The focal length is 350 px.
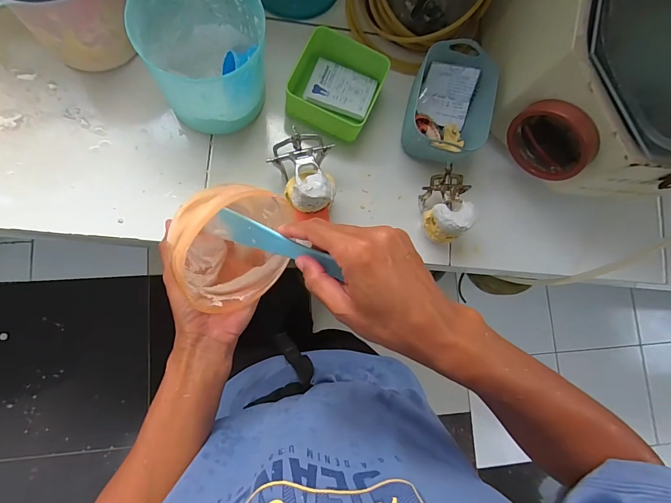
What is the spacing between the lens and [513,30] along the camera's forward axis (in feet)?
1.791

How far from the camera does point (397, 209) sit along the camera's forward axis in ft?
1.919

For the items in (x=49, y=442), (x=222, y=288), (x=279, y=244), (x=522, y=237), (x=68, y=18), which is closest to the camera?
(x=279, y=244)

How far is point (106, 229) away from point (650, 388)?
6.755ft

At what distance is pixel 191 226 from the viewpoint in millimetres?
267

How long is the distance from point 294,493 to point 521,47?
62.2cm

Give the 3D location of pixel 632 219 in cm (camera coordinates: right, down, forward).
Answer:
(58.2, -6.4, 72.4)

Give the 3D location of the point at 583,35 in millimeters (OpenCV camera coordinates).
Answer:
(293, -257, 432)

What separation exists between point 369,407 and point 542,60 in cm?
49.8

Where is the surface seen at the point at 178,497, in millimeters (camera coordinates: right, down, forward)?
(-127, 198, 279)

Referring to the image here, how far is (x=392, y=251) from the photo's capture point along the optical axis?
0.249m

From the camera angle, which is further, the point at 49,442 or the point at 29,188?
the point at 49,442

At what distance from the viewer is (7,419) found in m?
1.153

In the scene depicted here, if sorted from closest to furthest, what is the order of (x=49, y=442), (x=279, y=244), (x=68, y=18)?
(x=279, y=244)
(x=68, y=18)
(x=49, y=442)

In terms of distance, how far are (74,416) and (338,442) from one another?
1.359 meters

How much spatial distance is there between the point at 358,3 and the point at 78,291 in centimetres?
137.0

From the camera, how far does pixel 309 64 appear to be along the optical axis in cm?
56.6

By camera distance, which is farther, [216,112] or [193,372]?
[216,112]

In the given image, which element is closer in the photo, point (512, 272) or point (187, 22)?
point (187, 22)

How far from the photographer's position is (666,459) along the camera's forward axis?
5.316 ft

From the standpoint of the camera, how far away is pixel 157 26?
458 millimetres

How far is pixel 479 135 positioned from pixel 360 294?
0.422 m

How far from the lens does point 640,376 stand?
1581 millimetres
